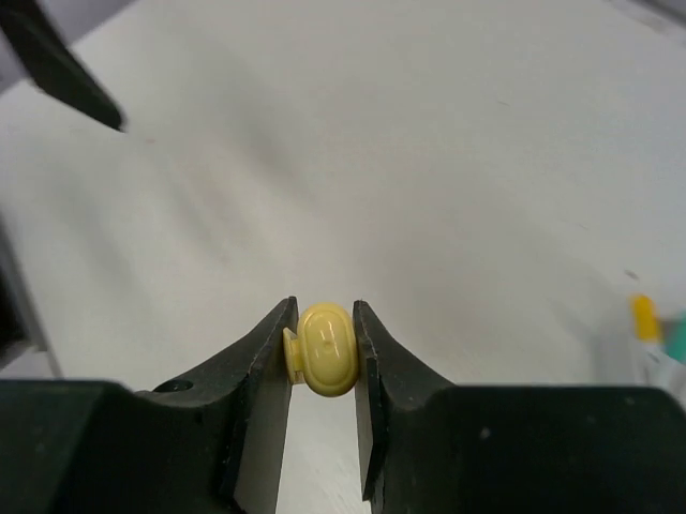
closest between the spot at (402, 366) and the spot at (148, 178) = The spot at (402, 366)
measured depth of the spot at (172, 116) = 51.1 cm
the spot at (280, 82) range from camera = 49.6 cm
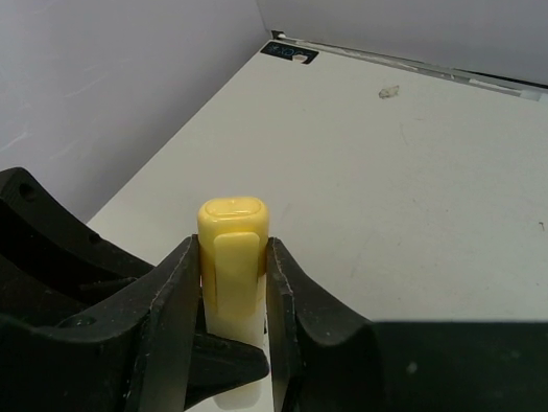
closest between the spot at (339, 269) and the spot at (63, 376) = The spot at (63, 376)
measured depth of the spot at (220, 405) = 18.3 cm
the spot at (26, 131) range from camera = 52.3 cm
